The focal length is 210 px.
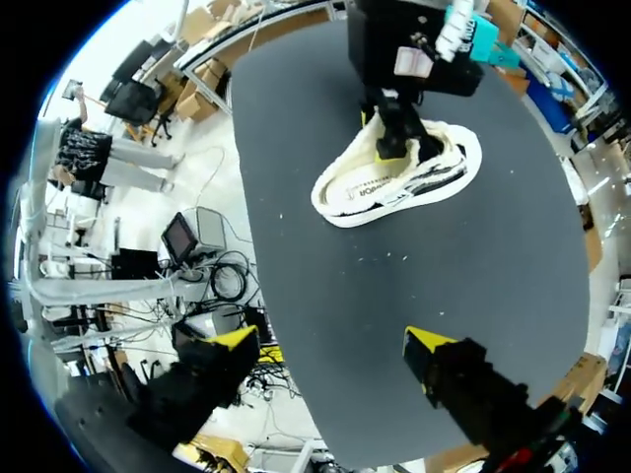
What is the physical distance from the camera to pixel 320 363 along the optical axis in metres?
0.28

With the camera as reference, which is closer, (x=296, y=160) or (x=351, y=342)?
(x=351, y=342)

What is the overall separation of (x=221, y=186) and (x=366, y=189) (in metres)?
1.21

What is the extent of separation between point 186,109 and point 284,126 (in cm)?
164.9

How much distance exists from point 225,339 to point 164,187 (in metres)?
2.08

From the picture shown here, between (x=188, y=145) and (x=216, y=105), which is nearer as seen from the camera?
(x=216, y=105)

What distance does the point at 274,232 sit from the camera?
312 mm

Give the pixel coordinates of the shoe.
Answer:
[395,181]

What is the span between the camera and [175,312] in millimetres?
874

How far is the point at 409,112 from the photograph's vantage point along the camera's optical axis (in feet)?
0.45

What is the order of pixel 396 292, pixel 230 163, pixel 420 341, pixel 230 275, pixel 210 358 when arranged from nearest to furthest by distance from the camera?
pixel 210 358 < pixel 420 341 < pixel 396 292 < pixel 230 275 < pixel 230 163

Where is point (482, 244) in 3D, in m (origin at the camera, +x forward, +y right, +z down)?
(0.246, 0.229, -0.010)

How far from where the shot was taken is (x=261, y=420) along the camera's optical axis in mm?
1083

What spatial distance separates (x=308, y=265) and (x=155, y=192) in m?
2.14

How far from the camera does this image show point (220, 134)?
1.28 metres

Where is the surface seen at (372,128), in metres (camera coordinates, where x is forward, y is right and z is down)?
(0.204, 0.050, -0.141)

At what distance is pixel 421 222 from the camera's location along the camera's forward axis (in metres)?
0.27

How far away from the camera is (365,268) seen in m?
0.28
